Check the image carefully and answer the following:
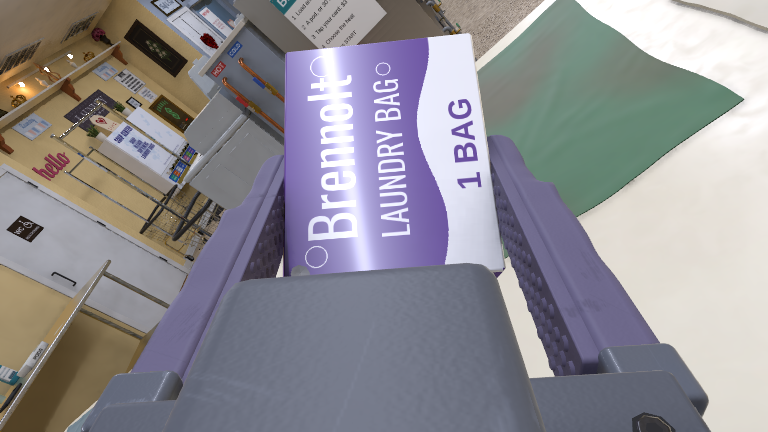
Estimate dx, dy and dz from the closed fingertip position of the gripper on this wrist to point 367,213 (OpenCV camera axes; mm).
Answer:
(-7, 18, -28)

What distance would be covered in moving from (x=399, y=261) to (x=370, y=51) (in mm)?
76

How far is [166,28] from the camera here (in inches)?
279.65

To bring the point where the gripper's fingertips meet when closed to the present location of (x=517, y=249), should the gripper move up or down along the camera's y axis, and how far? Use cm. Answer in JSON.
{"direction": "down", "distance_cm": 2.7}

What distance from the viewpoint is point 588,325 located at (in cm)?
8.2

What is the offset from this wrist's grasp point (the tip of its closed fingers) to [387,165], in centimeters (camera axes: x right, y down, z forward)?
(0.0, 0.2, -2.3)

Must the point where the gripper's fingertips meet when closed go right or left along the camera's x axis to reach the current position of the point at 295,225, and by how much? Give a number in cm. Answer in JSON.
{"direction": "left", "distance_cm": 2.9}

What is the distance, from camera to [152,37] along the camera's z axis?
7.157 metres

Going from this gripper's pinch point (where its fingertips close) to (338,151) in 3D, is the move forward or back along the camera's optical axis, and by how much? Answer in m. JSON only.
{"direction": "back", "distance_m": 0.020}

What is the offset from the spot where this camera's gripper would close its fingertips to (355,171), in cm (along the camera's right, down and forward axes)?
(-1.1, 0.4, -2.3)

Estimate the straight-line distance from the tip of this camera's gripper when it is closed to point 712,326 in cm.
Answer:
26.2

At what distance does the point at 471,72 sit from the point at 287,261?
0.286 ft

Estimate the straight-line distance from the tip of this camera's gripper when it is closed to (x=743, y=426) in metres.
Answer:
0.257

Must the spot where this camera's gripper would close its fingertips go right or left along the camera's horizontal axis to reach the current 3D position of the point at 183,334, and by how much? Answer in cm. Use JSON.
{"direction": "left", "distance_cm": 4.1}

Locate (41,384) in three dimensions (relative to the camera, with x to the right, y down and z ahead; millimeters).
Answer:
(-2761, 1358, 3641)

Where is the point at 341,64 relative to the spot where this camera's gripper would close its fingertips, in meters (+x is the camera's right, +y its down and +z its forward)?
(-0.016, -0.034, -0.010)

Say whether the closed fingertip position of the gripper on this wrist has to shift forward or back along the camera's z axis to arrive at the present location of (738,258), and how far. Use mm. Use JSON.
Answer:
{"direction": "forward", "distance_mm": 138}

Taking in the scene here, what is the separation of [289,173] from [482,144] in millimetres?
63

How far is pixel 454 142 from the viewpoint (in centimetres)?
14.5

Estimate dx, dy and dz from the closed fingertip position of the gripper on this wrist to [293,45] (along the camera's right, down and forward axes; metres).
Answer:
(-0.529, -0.976, 2.466)
